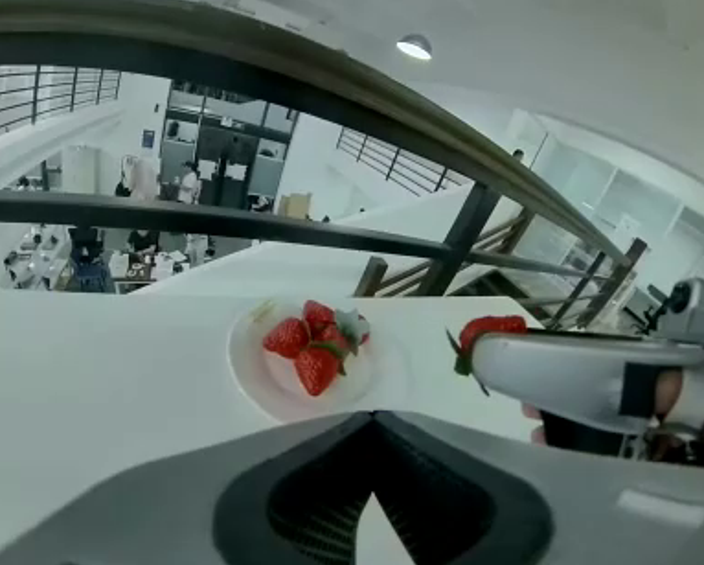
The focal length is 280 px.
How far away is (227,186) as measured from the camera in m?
7.16

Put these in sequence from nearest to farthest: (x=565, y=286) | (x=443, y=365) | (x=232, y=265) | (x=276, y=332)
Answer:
(x=276, y=332) < (x=443, y=365) < (x=232, y=265) < (x=565, y=286)

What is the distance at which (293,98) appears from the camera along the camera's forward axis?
0.28m

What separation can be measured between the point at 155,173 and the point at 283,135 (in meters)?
3.41

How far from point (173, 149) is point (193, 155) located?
51.8 cm

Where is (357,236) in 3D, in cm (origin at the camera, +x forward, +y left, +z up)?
(44.7, -0.9, 7.5)

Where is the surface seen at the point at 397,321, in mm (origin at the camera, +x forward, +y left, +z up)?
(325, -54, -46)

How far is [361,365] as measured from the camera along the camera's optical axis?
23.7cm

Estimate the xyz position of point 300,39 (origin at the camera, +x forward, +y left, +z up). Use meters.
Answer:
(0.236, 0.059, 0.257)

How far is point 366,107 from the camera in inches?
12.10

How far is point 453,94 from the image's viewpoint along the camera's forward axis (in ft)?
13.49

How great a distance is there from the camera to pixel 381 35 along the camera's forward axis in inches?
181.30

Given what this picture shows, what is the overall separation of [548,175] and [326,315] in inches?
229.36

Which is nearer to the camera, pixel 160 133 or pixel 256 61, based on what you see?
pixel 256 61

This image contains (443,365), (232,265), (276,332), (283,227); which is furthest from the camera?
(232,265)

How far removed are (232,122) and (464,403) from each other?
780.8 centimetres

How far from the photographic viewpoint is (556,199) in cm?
61.6

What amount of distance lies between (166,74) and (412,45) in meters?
4.10

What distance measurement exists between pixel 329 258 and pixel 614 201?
191.64 inches

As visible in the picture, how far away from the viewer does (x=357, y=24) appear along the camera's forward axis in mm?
4449

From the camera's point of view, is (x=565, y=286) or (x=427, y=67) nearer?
(x=565, y=286)

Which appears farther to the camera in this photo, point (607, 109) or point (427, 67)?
point (427, 67)

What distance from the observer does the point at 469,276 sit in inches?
128.90
